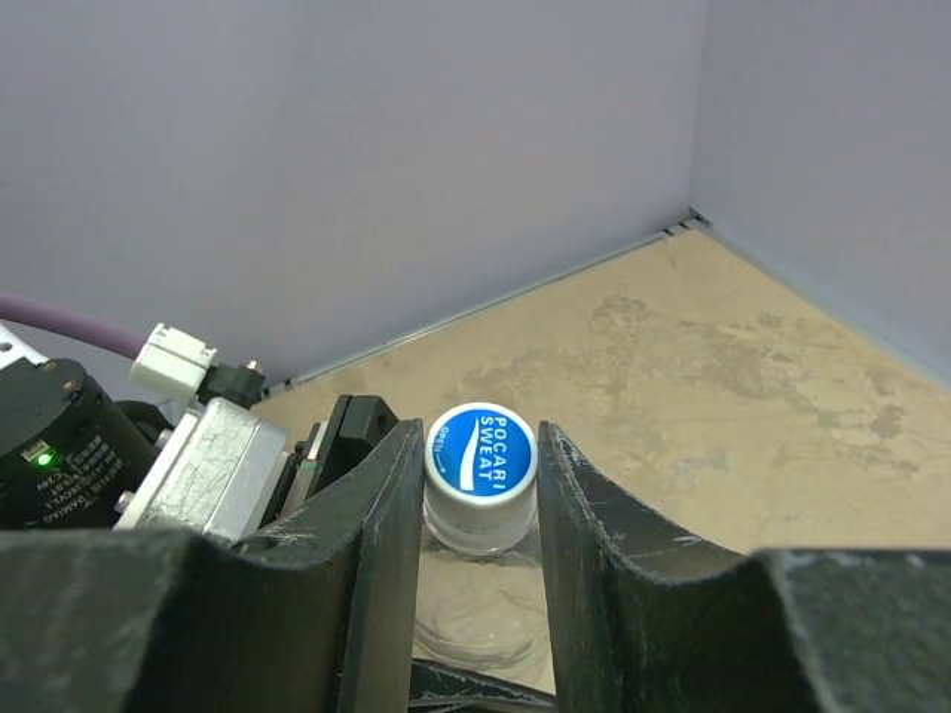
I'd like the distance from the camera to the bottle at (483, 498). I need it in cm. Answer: 12.9 centimeters.
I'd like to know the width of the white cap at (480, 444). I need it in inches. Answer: Around 0.7 inches across.
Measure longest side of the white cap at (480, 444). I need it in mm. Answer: Estimated 37 millimeters.
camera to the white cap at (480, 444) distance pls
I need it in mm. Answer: Maybe 137 millimeters.
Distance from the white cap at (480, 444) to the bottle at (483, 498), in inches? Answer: Roughly 0.5 inches.
